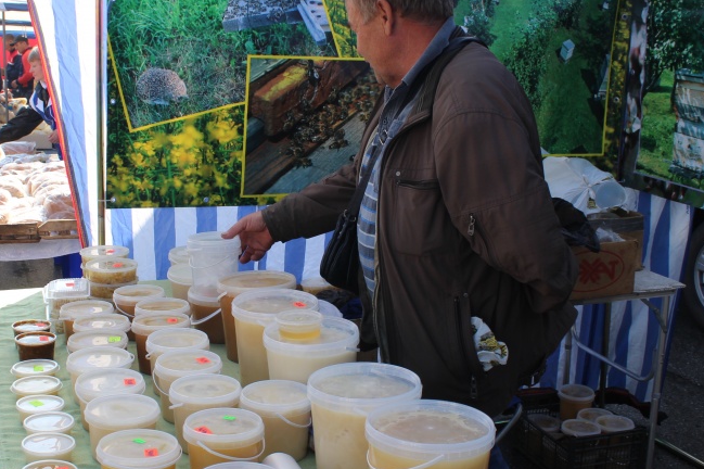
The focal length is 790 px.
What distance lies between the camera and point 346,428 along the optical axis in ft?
5.24

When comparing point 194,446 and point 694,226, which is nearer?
point 194,446

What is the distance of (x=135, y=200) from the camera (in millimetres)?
3569

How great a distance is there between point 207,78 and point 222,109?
156 mm

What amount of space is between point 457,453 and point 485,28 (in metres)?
2.94

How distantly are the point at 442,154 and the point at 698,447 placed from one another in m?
3.11

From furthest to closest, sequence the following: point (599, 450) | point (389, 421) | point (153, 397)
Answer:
1. point (599, 450)
2. point (153, 397)
3. point (389, 421)

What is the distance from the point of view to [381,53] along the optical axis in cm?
222

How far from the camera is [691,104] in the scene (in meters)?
3.76

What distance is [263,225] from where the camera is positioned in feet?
8.82

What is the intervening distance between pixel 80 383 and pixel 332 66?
2189 millimetres

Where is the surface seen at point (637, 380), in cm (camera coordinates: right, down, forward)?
(137, 70, 395)

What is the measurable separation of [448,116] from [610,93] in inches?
99.6

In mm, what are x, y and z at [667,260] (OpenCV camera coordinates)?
(1595, 129, 4174)

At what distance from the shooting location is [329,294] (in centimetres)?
297

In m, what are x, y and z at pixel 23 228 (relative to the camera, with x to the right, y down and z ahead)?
(-1.75, -0.03, 4.04)

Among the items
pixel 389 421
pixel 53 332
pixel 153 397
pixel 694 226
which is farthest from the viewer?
pixel 694 226

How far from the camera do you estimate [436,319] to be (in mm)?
2048

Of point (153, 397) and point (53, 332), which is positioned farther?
point (53, 332)

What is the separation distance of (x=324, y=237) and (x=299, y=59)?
912 millimetres

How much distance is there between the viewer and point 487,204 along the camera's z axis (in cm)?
188

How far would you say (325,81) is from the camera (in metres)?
3.73

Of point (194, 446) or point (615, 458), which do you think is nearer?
point (194, 446)
